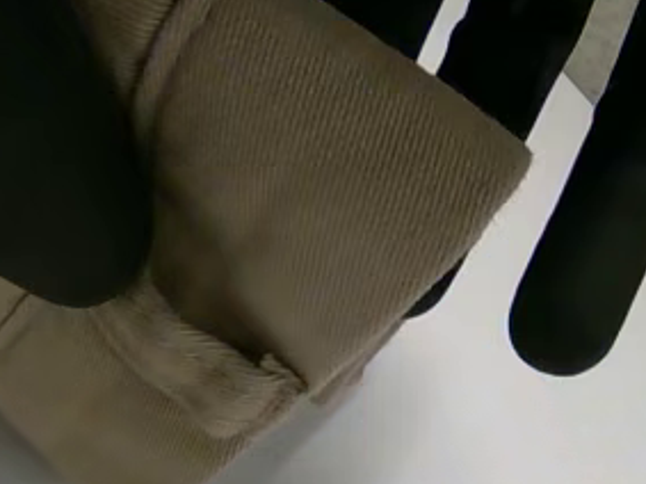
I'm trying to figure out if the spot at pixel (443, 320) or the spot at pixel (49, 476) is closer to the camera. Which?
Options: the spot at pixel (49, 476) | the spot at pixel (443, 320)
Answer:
the spot at pixel (49, 476)
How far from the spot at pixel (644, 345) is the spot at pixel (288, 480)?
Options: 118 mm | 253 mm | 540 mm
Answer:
253 mm
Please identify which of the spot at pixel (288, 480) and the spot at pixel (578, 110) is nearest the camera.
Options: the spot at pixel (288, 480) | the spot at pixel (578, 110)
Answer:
the spot at pixel (288, 480)
